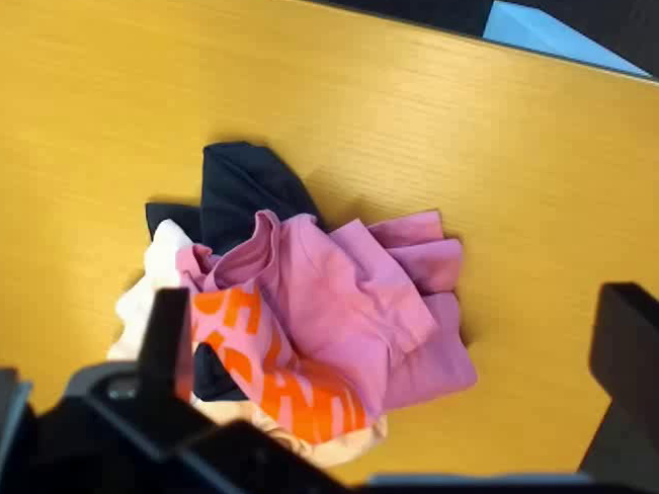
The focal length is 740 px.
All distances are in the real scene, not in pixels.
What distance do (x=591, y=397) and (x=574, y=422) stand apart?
1.11 inches

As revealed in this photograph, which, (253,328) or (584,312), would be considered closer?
(253,328)

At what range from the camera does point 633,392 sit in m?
0.15

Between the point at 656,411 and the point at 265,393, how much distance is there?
1.279 feet

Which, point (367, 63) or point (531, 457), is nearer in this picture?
point (367, 63)

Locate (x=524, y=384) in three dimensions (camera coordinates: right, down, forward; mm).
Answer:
(163, 116, 644)

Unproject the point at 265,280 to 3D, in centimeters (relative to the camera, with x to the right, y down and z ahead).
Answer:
(-4.8, 2.5, 55.4)

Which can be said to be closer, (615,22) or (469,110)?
(469,110)

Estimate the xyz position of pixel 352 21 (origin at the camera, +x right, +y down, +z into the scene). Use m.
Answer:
(0.016, -0.165, 0.546)

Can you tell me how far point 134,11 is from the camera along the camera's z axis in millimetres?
555

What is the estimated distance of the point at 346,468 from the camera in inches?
27.33

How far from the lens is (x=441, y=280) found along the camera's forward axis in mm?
602

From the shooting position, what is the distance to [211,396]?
1.978 feet

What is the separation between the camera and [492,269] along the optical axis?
1.995 ft

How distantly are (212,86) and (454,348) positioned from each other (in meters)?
0.28

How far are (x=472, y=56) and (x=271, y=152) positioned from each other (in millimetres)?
164

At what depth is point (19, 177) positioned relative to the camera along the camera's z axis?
61.6cm

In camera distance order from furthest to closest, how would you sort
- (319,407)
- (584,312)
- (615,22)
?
(615,22)
(584,312)
(319,407)

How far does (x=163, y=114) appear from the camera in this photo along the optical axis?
58.5 centimetres

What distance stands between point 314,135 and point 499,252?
0.17 meters

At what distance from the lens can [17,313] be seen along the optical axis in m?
0.67

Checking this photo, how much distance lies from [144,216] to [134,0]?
17.5cm

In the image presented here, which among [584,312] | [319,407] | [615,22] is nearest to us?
[319,407]
